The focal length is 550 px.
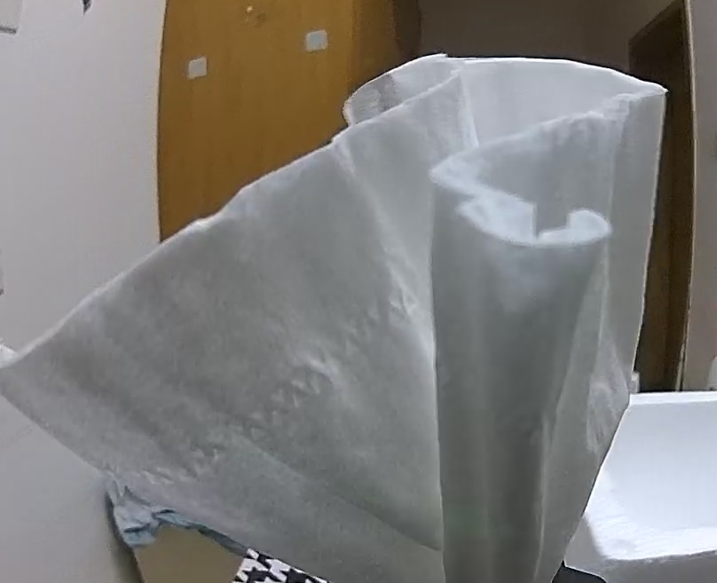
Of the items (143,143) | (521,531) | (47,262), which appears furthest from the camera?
(143,143)

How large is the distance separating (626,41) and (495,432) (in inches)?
131.05

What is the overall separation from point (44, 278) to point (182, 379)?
3.959 feet

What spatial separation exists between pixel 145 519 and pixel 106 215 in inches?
28.89

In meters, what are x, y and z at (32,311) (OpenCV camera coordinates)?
(-0.701, 0.008, 1.016)

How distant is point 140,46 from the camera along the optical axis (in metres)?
1.382

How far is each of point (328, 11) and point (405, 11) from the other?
63.74 inches

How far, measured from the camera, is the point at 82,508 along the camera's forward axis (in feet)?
3.526

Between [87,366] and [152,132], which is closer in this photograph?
[87,366]

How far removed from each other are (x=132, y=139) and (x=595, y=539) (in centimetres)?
152.7

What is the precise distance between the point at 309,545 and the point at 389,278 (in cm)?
3.8

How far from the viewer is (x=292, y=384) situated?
0.063 metres

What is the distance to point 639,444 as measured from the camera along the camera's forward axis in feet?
0.977

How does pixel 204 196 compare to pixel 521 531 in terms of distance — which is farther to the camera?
pixel 204 196

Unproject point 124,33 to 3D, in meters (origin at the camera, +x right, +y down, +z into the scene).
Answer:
(-0.678, -0.722, 1.297)

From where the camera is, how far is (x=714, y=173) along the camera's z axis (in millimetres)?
1714

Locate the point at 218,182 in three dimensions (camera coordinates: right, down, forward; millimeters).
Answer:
(-409, -318, 1523)

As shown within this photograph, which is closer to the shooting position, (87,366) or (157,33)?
(87,366)

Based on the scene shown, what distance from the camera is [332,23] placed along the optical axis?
4.617 feet

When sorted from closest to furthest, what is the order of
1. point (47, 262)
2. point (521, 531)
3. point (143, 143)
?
point (521, 531) < point (47, 262) < point (143, 143)

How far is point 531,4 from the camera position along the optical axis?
11.398ft

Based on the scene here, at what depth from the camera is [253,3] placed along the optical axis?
1437 mm

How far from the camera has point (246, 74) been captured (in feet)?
4.812
